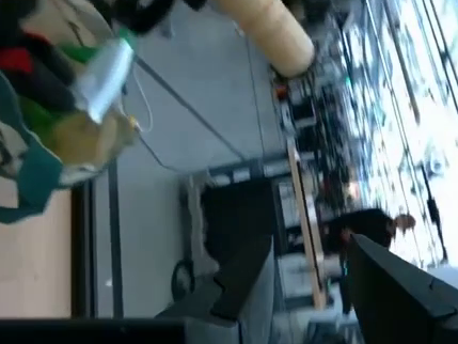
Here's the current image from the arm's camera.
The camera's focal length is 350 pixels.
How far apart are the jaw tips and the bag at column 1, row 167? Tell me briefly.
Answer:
Distance from the fingertips to the bag: 240 millimeters.
